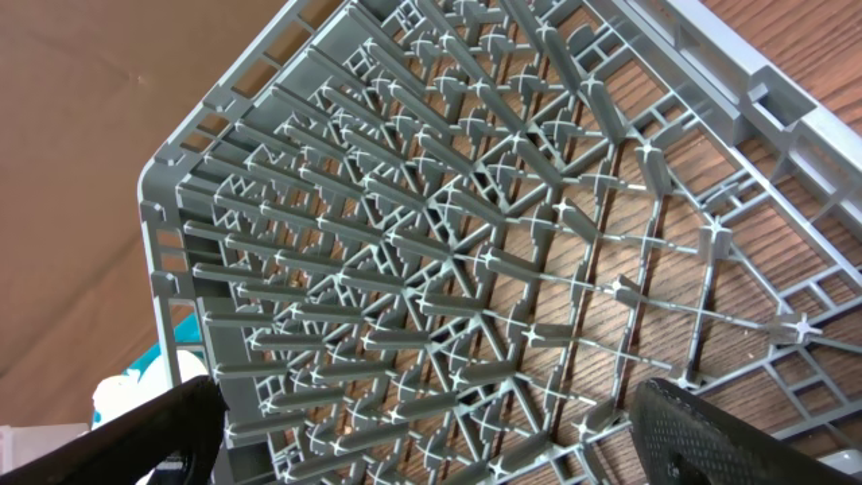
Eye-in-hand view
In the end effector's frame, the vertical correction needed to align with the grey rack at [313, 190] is 7.3 centimeters down.
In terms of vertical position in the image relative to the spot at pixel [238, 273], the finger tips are further down.
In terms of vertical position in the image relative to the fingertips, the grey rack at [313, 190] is further up.
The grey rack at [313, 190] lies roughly 39.6 centimeters from the fingertips.
